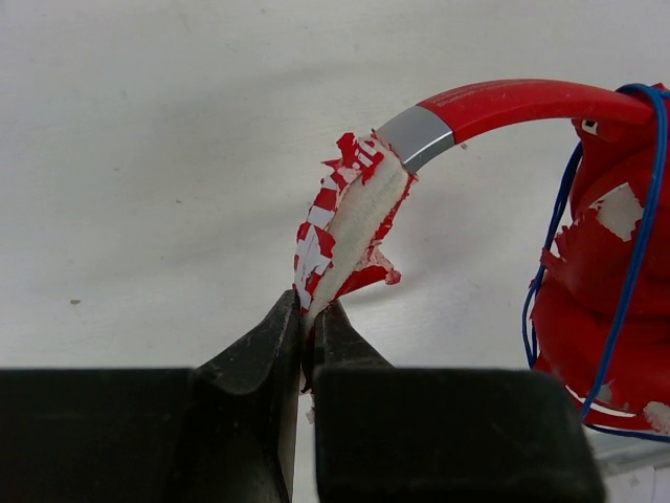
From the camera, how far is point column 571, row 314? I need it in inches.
It's roughly 6.2 inches from the lens.
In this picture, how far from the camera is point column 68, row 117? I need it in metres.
Approximately 0.281 metres.
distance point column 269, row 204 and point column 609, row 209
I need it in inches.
I'd say 8.7 inches.
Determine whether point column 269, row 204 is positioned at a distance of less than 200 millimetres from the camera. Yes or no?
no
